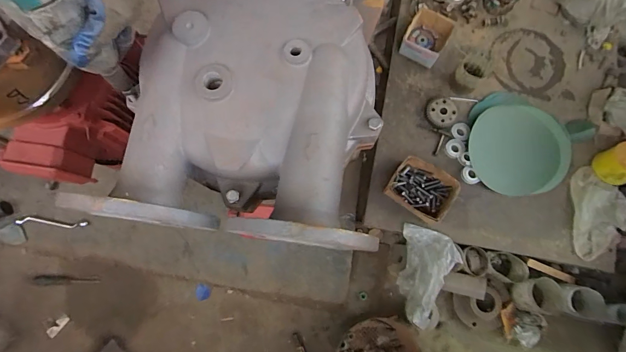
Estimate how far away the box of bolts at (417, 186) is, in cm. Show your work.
Edge pixels: (394, 171), (450, 206)
Actual size across the view ≈ 20.3 cm
Apparent size = sqrt((450 - 394)^2 + (206 - 171)^2) = 66 px
Focal length ≈ 340 px
Depth = focal length * actual size / apparent size = 340 * 20.3 / 66 = 104.6 cm
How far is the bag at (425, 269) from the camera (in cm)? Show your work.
Edge pixels: (423, 227), (423, 329)
Actual size across the view ≈ 32.2 cm
Apparent size = 329 - 227 = 102 px
Depth = focal length * actual size / apparent size = 340 * 32.2 / 102 = 107.3 cm
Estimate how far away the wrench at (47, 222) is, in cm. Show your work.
Edge pixels: (15, 219), (88, 225)
Actual size across the view ≈ 25.5 cm
Apparent size = sqrt((88 - 15)^2 + (225 - 219)^2) = 73 px
Depth = focal length * actual size / apparent size = 340 * 25.5 / 73 = 118.8 cm
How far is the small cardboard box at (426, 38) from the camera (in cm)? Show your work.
Edge pixels: (438, 12), (414, 61)
Actual size across the view ≈ 18.5 cm
Apparent size = sqrt((438 - 414)^2 + (61 - 12)^2) = 55 px
Depth = focal length * actual size / apparent size = 340 * 18.5 / 55 = 114.4 cm
